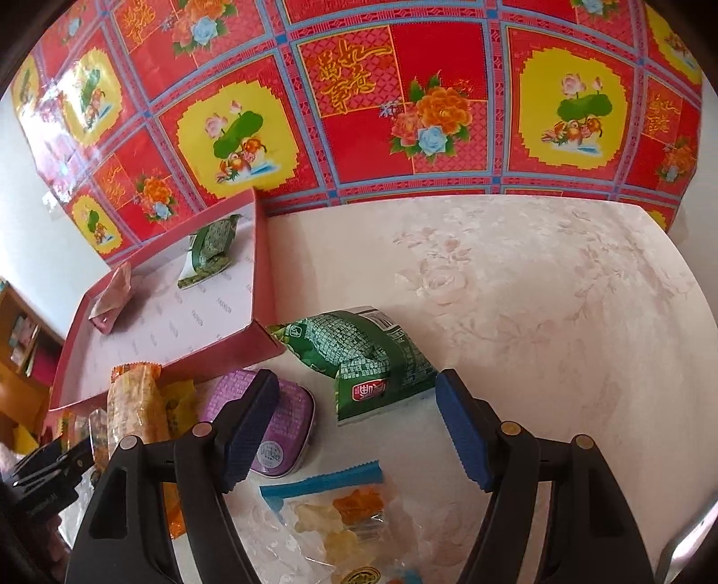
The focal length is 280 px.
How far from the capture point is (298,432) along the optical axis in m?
0.11

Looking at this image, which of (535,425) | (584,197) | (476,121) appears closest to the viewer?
(535,425)

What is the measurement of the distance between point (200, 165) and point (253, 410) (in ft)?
0.78

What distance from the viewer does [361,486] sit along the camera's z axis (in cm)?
9.5

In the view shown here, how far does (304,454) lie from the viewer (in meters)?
0.11

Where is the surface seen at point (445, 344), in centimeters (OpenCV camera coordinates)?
(4.3, 2.2, 13.5)

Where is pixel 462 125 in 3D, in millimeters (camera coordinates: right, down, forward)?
(79, -135, 169)

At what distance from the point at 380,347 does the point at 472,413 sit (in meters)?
0.04

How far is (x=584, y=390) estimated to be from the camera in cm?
9.9

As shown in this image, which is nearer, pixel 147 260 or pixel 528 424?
pixel 528 424

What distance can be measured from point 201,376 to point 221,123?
0.655 feet

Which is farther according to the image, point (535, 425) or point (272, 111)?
point (272, 111)

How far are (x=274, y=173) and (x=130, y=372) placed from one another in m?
0.20

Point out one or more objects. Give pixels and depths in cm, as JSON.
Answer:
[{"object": "table", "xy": [515, 279], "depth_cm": 14.9}, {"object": "purple tin", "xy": [287, 418], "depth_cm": 11.2}, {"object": "green packet", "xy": [359, 354], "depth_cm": 10.7}]

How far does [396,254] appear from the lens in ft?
0.59

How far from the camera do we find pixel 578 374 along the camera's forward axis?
10.5cm

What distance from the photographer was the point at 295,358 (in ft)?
0.49

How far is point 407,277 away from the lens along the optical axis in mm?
167
